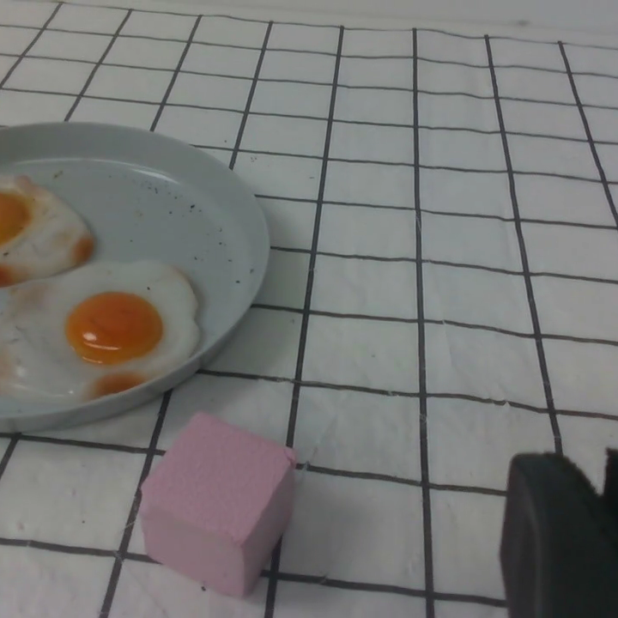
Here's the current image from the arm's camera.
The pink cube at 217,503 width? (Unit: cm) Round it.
4 cm

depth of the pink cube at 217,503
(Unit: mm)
219 mm

